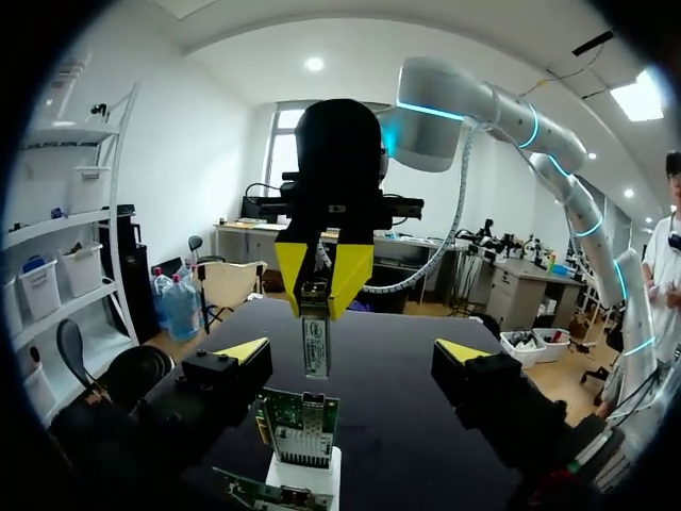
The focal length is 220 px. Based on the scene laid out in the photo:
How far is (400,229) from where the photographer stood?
2835mm

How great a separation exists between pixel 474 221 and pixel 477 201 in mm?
281

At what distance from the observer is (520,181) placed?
233.9cm

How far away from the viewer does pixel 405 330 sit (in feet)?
1.726

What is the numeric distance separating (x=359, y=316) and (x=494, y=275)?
1752 millimetres

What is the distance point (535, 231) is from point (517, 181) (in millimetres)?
753

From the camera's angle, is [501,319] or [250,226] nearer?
[501,319]

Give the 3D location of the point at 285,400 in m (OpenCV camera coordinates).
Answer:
(-0.048, 0.103, 0.136)

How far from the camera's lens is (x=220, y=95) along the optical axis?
182.5 centimetres

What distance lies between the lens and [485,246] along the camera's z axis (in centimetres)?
182.0

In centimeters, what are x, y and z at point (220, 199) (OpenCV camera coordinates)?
(-168.9, -79.0, 248.4)

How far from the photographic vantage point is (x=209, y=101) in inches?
66.48

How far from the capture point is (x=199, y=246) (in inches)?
76.64

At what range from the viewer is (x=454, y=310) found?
7.833 ft

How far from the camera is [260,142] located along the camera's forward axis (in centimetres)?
284.2

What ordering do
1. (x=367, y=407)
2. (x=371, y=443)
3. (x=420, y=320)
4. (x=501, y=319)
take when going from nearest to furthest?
(x=371, y=443) < (x=367, y=407) < (x=420, y=320) < (x=501, y=319)

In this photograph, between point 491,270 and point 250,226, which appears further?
point 250,226

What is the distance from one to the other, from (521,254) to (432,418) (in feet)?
9.513

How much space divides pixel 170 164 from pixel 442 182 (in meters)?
3.174

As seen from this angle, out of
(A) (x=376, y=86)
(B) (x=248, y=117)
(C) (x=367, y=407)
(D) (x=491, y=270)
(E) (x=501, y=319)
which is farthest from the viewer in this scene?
(B) (x=248, y=117)

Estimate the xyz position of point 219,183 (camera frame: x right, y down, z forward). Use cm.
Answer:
(-167.4, -98.1, 238.9)

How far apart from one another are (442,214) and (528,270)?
4.634 feet

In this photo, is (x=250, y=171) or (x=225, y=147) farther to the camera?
(x=250, y=171)
